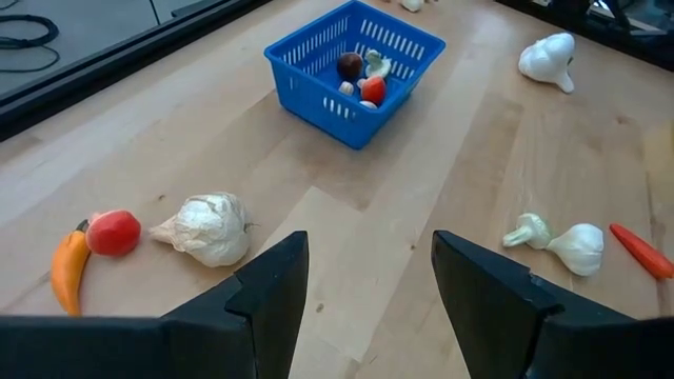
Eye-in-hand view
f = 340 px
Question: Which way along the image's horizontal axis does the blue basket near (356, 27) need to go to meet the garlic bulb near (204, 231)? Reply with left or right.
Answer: Left.

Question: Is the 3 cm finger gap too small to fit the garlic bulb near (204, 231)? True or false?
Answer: True.

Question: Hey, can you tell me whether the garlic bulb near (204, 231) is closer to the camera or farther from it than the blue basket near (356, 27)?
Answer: Closer.

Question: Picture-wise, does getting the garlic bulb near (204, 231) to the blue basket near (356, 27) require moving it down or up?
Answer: Up.

